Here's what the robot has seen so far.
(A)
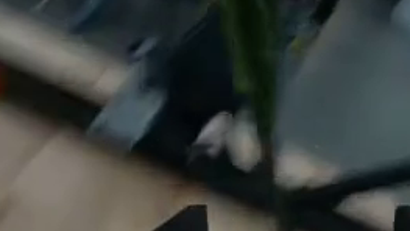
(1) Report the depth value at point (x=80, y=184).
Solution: 19.8 in
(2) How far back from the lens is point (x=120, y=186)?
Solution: 20.6 in
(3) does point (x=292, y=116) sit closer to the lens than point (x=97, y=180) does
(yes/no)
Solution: No
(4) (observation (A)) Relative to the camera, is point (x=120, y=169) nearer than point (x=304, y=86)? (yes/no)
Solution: Yes
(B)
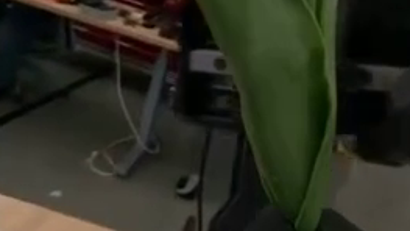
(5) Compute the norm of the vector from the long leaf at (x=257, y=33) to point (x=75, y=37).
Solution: 150.5 in
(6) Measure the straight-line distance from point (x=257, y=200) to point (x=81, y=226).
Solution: 12.4 in
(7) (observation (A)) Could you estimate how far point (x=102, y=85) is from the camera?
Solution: 26.2 in
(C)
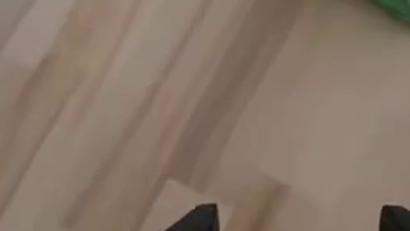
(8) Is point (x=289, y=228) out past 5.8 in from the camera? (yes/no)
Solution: Yes
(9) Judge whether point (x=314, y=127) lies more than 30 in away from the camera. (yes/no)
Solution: No
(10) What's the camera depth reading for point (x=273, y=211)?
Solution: 11.0 in
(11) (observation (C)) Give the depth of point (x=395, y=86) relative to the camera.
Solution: 11.4 in
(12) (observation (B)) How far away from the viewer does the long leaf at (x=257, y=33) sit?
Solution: 3.9 in
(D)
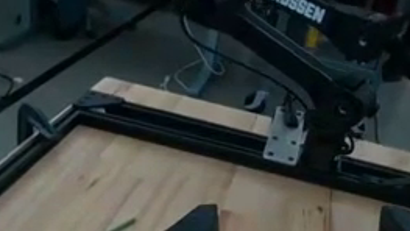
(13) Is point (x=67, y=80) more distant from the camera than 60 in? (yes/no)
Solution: Yes
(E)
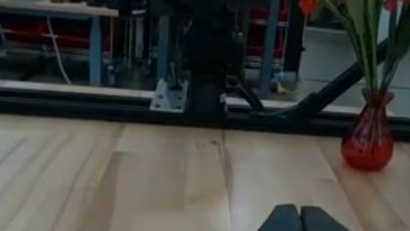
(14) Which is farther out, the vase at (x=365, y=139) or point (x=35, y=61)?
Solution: Point (x=35, y=61)
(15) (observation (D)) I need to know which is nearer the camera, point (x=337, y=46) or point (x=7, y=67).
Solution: Point (x=337, y=46)
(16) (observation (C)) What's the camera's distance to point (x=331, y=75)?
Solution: 11.5 in
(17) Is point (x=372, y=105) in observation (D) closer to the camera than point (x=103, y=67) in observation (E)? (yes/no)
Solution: Yes
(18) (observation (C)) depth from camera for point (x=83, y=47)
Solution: 12.0 in
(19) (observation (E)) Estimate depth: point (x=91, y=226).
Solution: 18.4 in
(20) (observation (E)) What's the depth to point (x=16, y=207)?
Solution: 19.5 in
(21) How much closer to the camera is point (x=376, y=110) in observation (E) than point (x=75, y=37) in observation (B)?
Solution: 123.5 in
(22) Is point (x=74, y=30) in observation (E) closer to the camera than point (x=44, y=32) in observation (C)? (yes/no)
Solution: No
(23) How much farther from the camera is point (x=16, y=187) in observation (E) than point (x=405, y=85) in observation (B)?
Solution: 15.5 in
